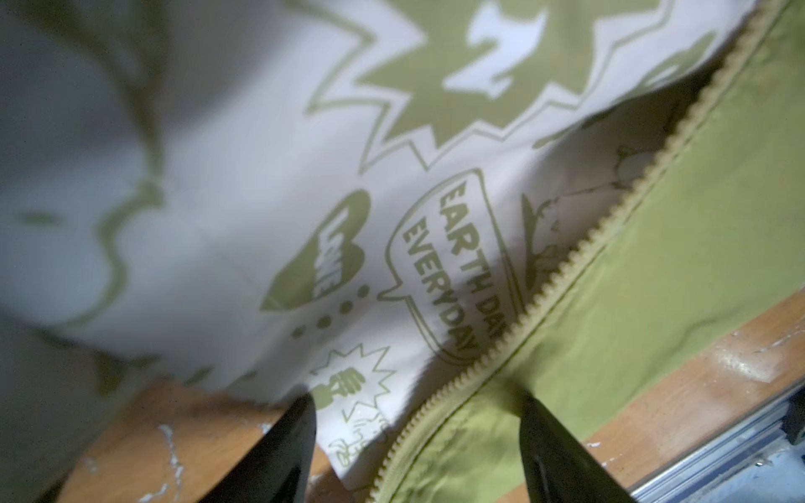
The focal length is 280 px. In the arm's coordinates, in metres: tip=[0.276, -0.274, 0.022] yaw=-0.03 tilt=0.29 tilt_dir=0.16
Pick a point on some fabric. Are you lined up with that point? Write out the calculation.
Fabric: pixel (317, 243)
Going straight down, the gripper lands at: (406, 398)
Offset right in the picture ≈ -0.024 m
Offset up in the picture ≈ 0.060 m
Picture right, in the arm's axes = (cos(yaw), sin(yaw)) = (cos(-0.03), sin(-0.03)) = (1.000, -0.030)
Picture up, in the arm's axes = (-sin(yaw), cos(yaw)) = (0.030, 1.000)
Move = offset right × picture right + offset up × picture up = -0.024 × (1.000, -0.030) + 0.060 × (0.030, 1.000) = (-0.022, 0.061) m
Goal = tip + move = (0.276, -0.274) + (-0.022, 0.061) = (0.254, -0.213) m
Length of the move = √((-0.022)² + 0.061²) = 0.065 m
Lined up (within 0.02 m)? 0.065 ≥ 0.02, so no
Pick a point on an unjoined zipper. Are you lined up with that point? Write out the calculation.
Unjoined zipper: pixel (454, 393)
Going straight down, the gripper lands at: (406, 398)
Offset right in the picture ≈ 0.015 m
Offset up in the picture ≈ 0.005 m
Picture right, in the arm's axes = (cos(yaw), sin(yaw)) = (cos(-0.03), sin(-0.03)) = (1.000, -0.030)
Picture up, in the arm's axes = (-sin(yaw), cos(yaw)) = (0.030, 1.000)
Move = offset right × picture right + offset up × picture up = 0.015 × (1.000, -0.030) + 0.005 × (0.030, 1.000) = (0.015, 0.005) m
Goal = tip + move = (0.276, -0.274) + (0.015, 0.005) = (0.291, -0.269) m
Length of the move = √(0.015² + 0.005²) = 0.016 m
Lined up (within 0.02 m)? 0.016 < 0.02, so yes
